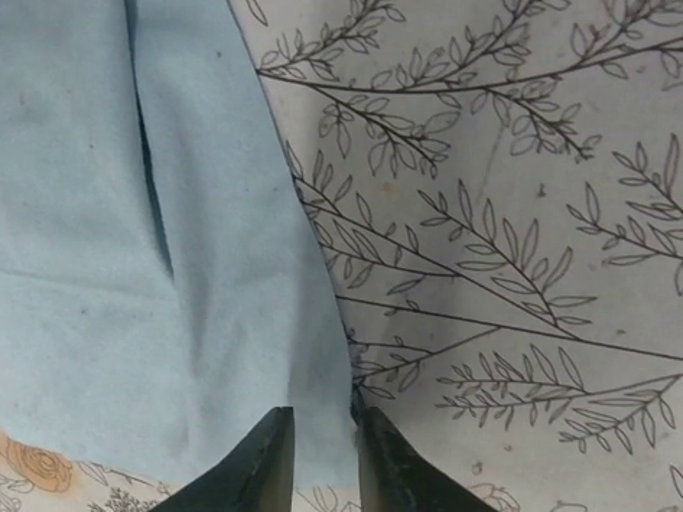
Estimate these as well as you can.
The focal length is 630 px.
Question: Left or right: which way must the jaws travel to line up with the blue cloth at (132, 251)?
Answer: Left.

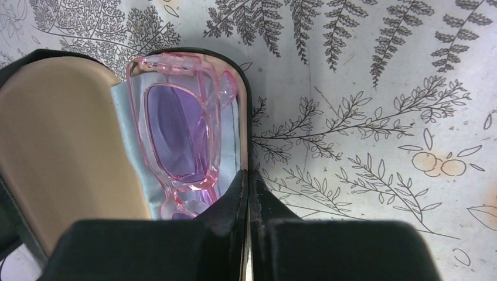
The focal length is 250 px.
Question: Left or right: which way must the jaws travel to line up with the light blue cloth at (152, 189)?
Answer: Left.

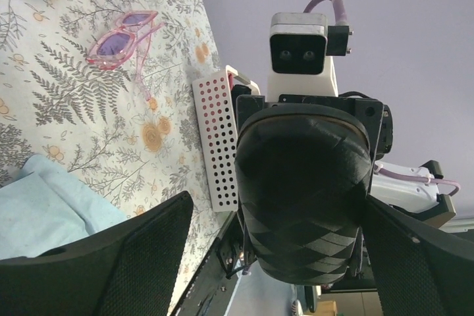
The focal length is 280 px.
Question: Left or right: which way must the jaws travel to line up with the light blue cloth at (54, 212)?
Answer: Left.

